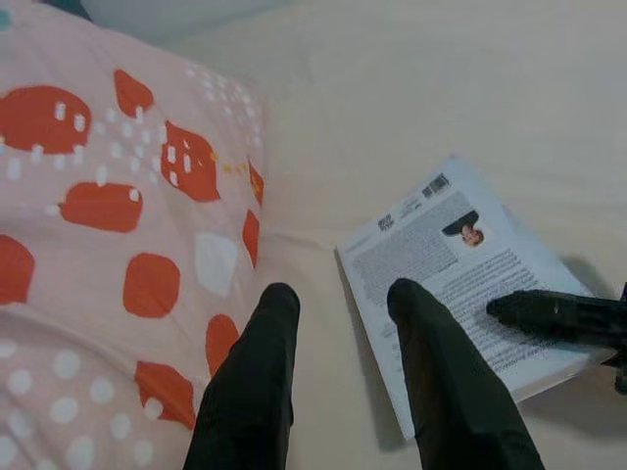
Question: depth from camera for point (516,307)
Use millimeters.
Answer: ~242 millimeters

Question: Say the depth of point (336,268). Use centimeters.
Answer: ~37.4 centimeters

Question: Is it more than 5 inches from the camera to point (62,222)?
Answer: yep

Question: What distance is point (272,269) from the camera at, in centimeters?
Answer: ~39.5 centimeters

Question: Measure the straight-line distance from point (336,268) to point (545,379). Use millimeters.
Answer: ~191 millimeters

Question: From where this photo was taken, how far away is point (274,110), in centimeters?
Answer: ~56.5 centimeters

